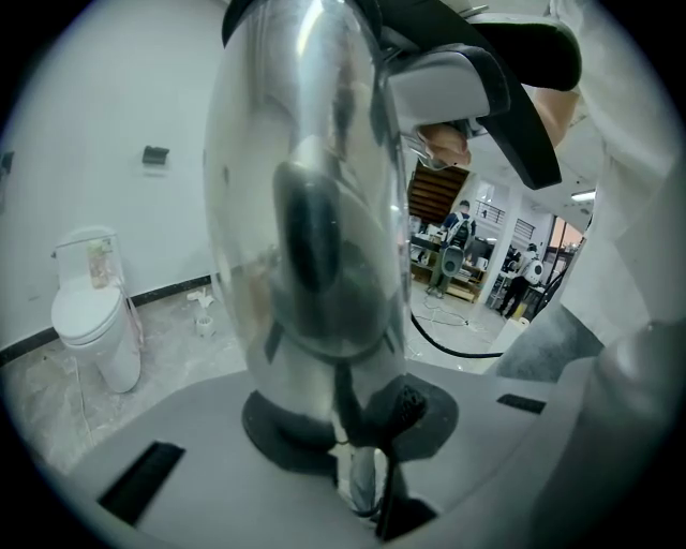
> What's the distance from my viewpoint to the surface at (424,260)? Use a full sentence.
The surface at (424,260) has a depth from the camera of 3.10 meters.
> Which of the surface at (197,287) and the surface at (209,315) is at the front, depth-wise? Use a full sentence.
Of the surface at (197,287) and the surface at (209,315), nearest the camera position is the surface at (209,315).
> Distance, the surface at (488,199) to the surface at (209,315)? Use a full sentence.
Between the surface at (488,199) and the surface at (209,315), the distance is 4.99 meters.
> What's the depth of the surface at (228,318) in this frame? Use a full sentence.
The estimated depth of the surface at (228,318) from the camera is 0.99 meters.
